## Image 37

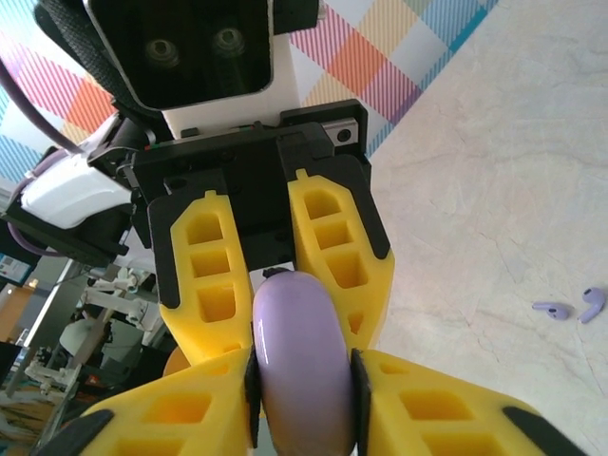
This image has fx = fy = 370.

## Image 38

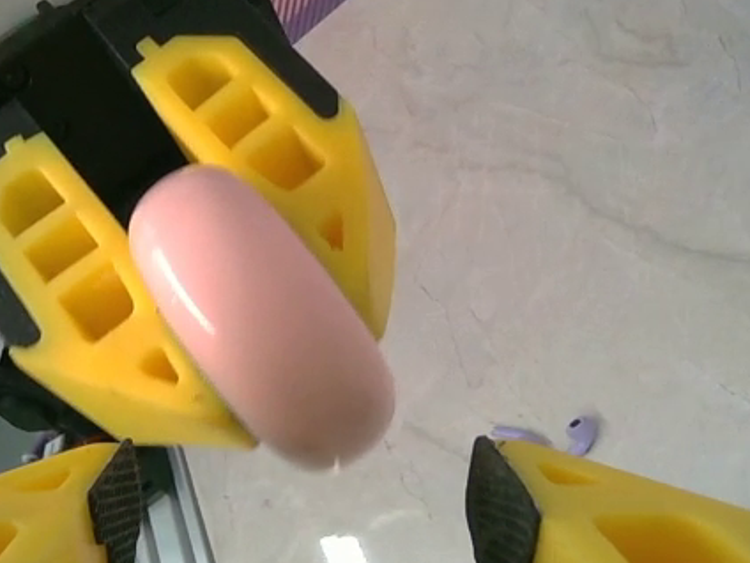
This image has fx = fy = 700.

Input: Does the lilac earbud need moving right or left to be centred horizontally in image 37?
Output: left
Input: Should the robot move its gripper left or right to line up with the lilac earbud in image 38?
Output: right
